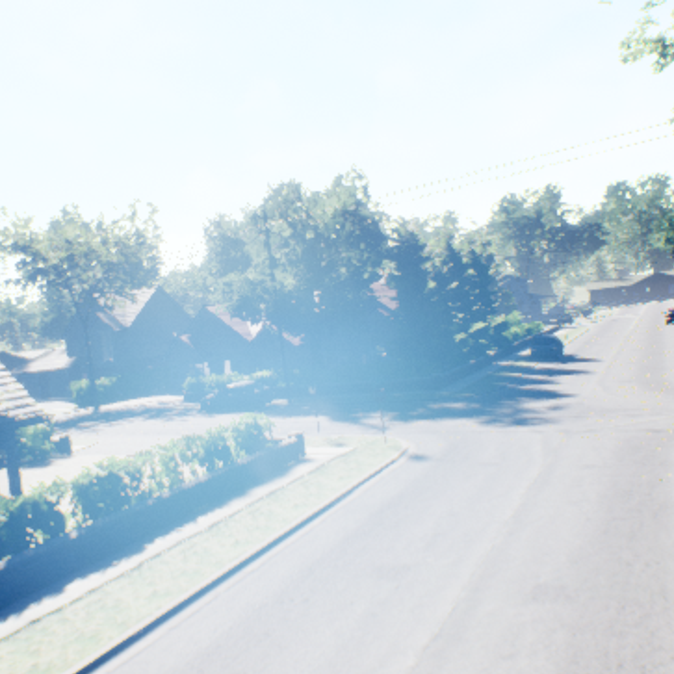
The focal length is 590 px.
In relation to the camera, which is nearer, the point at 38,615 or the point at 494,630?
the point at 494,630

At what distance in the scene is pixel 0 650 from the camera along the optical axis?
921 cm

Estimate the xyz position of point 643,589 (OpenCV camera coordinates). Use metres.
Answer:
(4.61, 3.89, 10.31)

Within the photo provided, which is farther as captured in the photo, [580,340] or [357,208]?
[580,340]

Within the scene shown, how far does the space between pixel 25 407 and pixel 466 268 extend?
36.1m

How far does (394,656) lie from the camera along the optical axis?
28.7 ft

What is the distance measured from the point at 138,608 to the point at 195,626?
4.28ft

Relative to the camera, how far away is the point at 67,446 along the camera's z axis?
27.2 metres

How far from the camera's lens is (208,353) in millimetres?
54709

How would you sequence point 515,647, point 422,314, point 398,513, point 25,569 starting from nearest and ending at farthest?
point 515,647
point 25,569
point 398,513
point 422,314

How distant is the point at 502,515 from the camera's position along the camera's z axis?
1414 centimetres

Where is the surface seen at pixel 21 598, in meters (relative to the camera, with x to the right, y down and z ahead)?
(-6.25, 5.17, 11.15)

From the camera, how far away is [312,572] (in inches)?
462

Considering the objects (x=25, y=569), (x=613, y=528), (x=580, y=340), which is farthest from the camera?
(x=580, y=340)

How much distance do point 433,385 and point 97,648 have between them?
92.7 ft

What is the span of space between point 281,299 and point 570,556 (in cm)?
2630

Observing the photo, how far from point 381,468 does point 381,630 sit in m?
9.57

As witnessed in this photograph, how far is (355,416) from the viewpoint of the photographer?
97.3 feet

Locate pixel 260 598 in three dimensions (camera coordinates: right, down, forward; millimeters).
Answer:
(-1437, 4662, 10775)

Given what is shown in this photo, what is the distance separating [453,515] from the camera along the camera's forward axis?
47.2ft

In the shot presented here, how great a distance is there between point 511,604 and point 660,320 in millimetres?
76092

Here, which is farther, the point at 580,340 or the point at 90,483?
the point at 580,340

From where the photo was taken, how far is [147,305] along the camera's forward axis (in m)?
63.0
